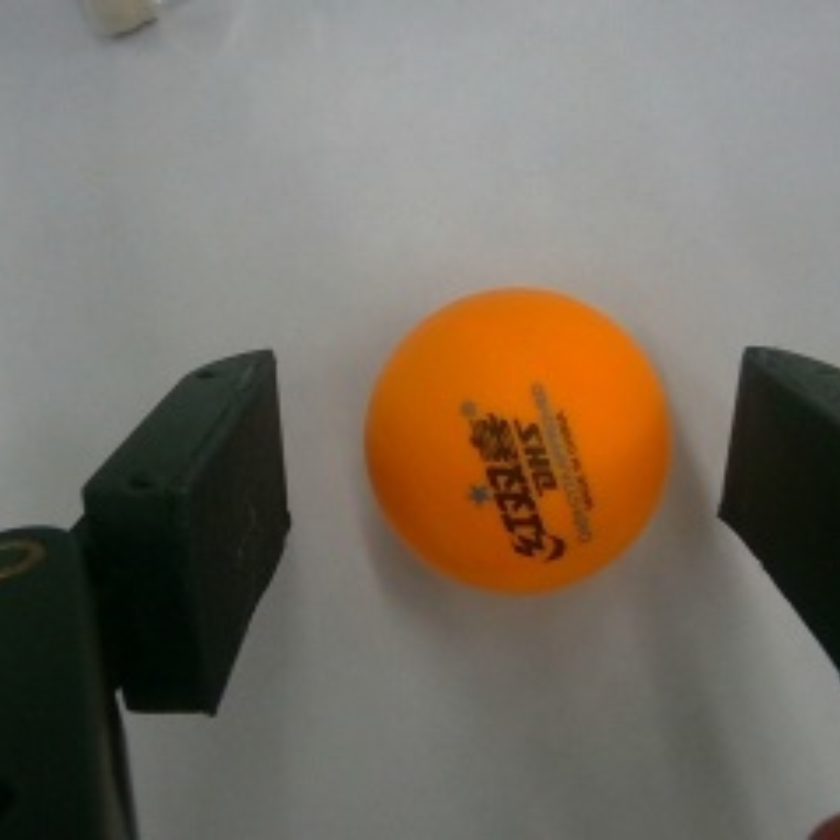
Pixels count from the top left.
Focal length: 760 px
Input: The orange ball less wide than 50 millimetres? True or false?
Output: true
